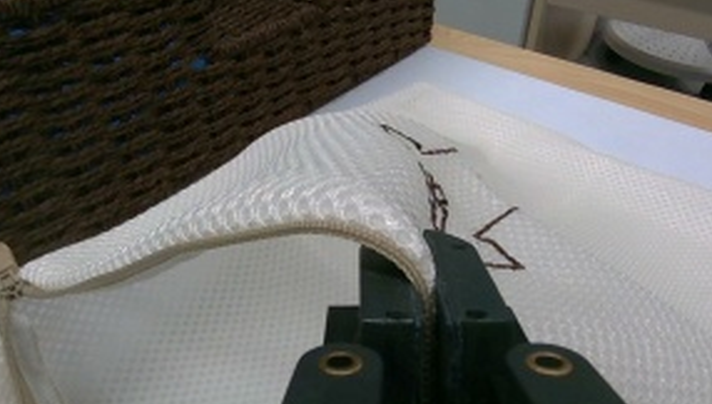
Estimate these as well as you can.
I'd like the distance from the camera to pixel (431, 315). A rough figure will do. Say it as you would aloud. Eighty-seven millimetres.
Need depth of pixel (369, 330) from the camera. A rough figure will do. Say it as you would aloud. Seventy-seven millimetres.
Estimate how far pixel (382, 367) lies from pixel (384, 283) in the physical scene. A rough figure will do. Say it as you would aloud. Twenty-two millimetres.
